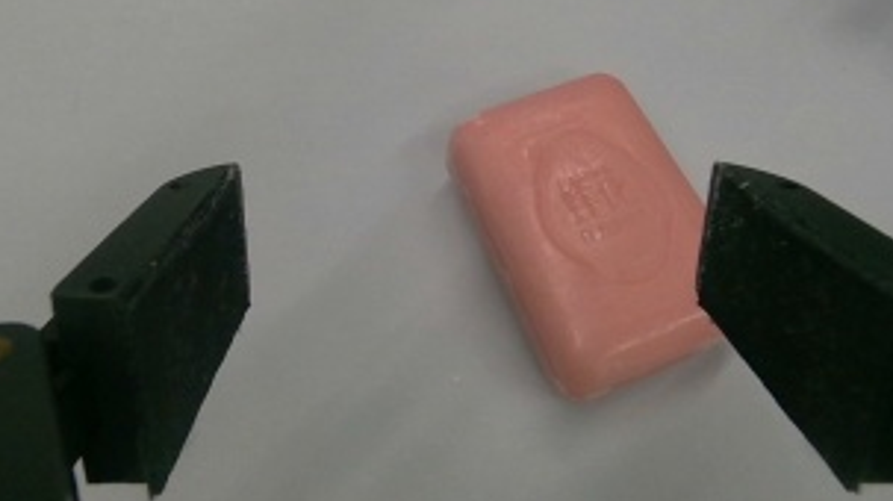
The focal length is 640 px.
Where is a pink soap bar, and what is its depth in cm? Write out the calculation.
Location: (582, 198)
Endpoints: (530, 94), (662, 367)
Span in pixels = √((662 − 530)² + (367 − 94)²) = 303 px
Physical span ≈ 7.5 cm
Distance = focal length × physical span ÷ span in pixels = 640 × 7.5 ÷ 303 = 15.8 cm
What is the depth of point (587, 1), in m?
0.223
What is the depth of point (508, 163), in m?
0.164
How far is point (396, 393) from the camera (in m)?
0.164
